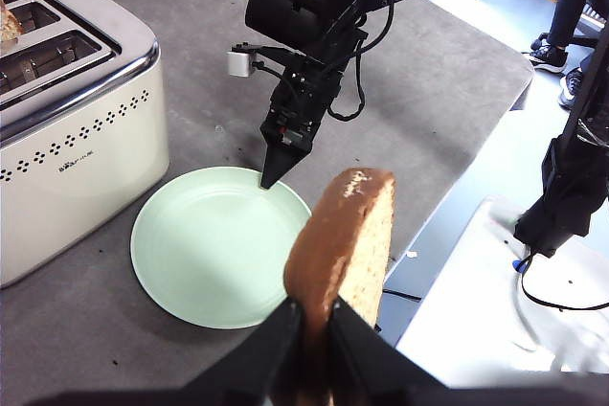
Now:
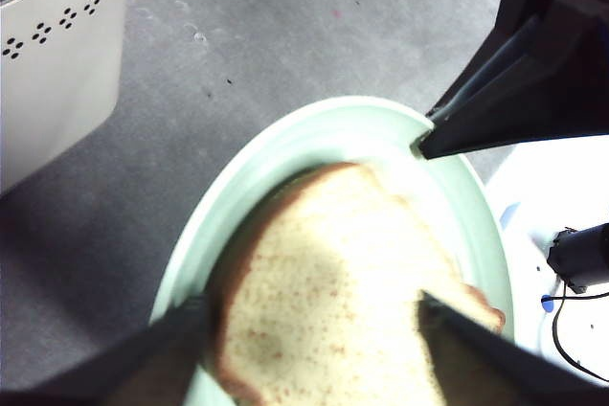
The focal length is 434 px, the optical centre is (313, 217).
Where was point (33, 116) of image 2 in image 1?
[122, 163]
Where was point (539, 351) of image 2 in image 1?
[517, 302]
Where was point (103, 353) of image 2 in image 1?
on the gripper
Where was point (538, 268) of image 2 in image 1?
[506, 242]
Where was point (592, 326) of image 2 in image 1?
[570, 281]
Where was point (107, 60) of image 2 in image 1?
[159, 132]
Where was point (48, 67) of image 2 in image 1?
[128, 132]
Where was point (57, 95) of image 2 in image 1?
[134, 151]
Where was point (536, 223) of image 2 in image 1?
[500, 210]
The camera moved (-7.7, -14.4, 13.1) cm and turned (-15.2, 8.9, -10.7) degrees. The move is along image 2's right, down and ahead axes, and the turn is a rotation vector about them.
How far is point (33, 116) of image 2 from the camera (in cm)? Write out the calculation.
In image 1: (122, 163)
Lens distortion: small
Corrected for the turn = (122, 163) rotated by (15.2, -8.9, 10.7) degrees = (41, -21)
Disparity in y = -21 − 116 = -137 px
Pixels from centre = -21 − 217 = -238 px
Depth = (focal length × move down − pixels from centre × move ahead) / disparity = (434 × (-14.4) − (-238) × 13.1) / (-137) = (-6249.6 − (-3117.8)) / (-137) = -3131.8 / (-137) = 22.9 cm
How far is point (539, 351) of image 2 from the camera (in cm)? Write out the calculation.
In image 1: (517, 302)
Lens distortion: small
Corrected for the turn = (517, 302) rotated by (15.2, -8.9, 10.7) degrees = (429, 212)
Disparity in y = 212 − 351 = -139 px
Pixels from centre = 212 − 217 = -5 px
Depth = (focal length × move down − pixels from centre × move ahead) / disparity = (434 × (-14.4) − (-5) × 13.1) / (-139) = (-6249.6 − (-65.5)) / (-139) = -6184.1 / (-139) = 44.5 cm
